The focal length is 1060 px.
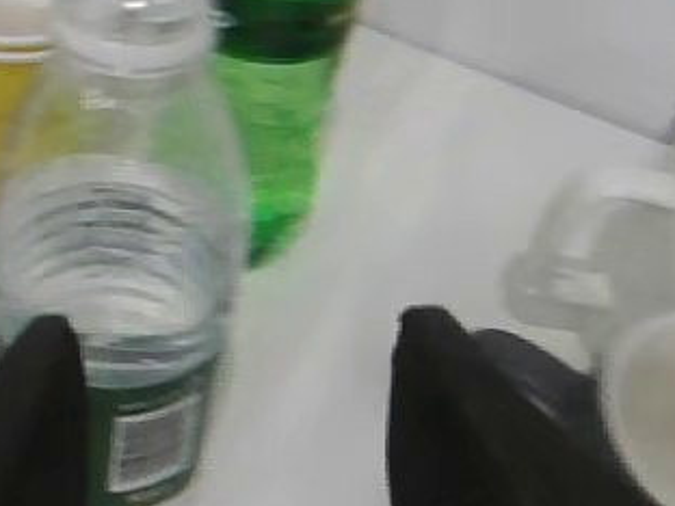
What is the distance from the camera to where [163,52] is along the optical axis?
0.20m

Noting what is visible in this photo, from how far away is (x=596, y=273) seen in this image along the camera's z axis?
0.38 m

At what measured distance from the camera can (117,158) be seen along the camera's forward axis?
0.671 feet

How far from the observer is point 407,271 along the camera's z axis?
39.7 centimetres

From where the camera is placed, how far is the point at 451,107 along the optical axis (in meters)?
0.48

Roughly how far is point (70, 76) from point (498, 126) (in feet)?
0.98

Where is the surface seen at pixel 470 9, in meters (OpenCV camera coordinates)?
(0.062, -0.114, 0.496)

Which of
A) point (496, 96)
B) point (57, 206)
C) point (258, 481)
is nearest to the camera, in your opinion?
point (57, 206)

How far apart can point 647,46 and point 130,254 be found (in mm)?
328

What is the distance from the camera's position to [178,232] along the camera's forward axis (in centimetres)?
21.3

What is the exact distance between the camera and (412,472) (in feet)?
0.37

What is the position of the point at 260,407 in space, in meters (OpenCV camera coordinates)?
(-0.024, 0.049, 0.339)

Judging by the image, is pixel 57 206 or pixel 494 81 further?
pixel 494 81

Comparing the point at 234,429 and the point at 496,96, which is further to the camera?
the point at 496,96

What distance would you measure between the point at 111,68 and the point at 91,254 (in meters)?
0.04

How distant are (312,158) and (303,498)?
0.11 metres

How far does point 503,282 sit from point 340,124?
0.10 m

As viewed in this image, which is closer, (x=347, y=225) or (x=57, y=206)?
(x=57, y=206)

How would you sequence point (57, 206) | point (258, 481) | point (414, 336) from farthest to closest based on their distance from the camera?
1. point (258, 481)
2. point (57, 206)
3. point (414, 336)

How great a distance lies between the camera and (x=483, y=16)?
495mm

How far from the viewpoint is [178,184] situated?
211 millimetres

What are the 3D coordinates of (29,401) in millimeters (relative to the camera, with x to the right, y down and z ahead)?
(-28, 13, 96)

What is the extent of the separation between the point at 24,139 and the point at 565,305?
0.23 m
